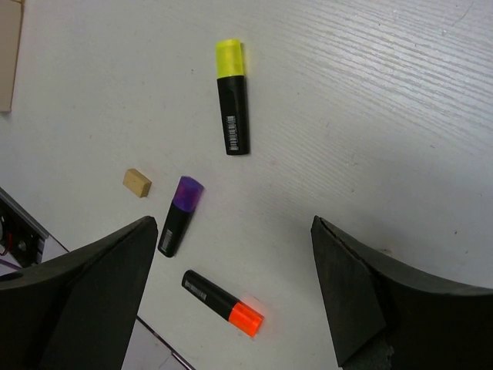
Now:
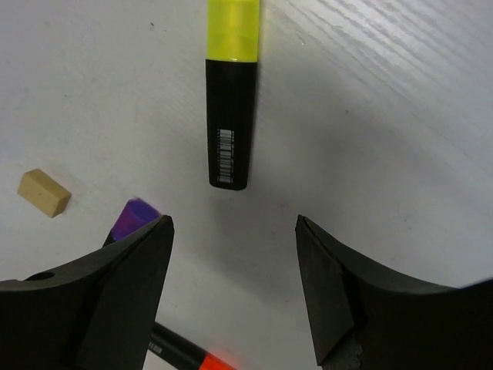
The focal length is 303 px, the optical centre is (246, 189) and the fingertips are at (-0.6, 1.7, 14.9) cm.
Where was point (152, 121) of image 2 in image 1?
[195, 124]
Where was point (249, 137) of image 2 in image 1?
[246, 121]
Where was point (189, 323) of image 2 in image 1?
[226, 275]
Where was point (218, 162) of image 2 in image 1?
[228, 137]
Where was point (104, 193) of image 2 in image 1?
[170, 178]
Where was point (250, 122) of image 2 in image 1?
[245, 111]
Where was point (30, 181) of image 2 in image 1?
[129, 174]
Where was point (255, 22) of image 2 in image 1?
[239, 55]
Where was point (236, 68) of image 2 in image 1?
[232, 80]
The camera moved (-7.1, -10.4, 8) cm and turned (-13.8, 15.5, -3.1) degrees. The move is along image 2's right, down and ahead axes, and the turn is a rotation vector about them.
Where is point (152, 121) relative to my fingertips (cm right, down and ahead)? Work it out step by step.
Same point in image 1: (195, 124)
Lens distortion: small
With the camera's turn undone = (195, 124) rotated by (13.8, -15.5, 3.1) degrees = (101, 25)
Parallax in y = 25 - 121 = -96 px
Pixels from centre = 25 - 189 = -164 px
Depth = (focal length * move down - pixels from centre * move ahead) / parallax = (303 * (-10.4) - (-164) * 8) / (-96) = (-3151.2 - (-1312)) / (-96) = -1839.2 / (-96) = 19.2 cm
Right of the camera = (x - centre x) * depth / focal length = (152 - 246) * 19.2 / 303 = -6.0 cm
Down from the camera = (y - centre y) * depth / focal length = (121 - 189) * 19.2 / 303 = -4.3 cm
Offset = (right, down, depth) - fingertips = (-6.0, -4.3, 19.2) - (-0.6, 1.7, 14.9) = (-5.4, -6.0, 4.3) cm
Between the fingers? no
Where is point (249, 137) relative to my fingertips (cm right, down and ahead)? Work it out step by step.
Same point in image 1: (246, 121)
Lens distortion: small
With the camera's turn undone = (246, 121) rotated by (13.8, -15.5, 3.1) degrees = (164, 31)
Parallax in y = 31 - 137 = -106 px
Pixels from centre = 31 - 189 = -158 px
Depth = (focal length * move down - pixels from centre * move ahead) / parallax = (303 * (-10.4) - (-158) * 8) / (-106) = (-3151.2 - (-1264)) / (-106) = -1887.2 / (-106) = 17.8 cm
Right of the camera = (x - centre x) * depth / focal length = (249 - 246) * 17.8 / 303 = 0.2 cm
Down from the camera = (y - centre y) * depth / focal length = (137 - 189) * 17.8 / 303 = -3.1 cm
Offset = (right, down, depth) - fingertips = (0.2, -3.1, 17.8) - (-0.6, 1.7, 14.9) = (0.8, -4.8, 2.9) cm
Between the fingers? no
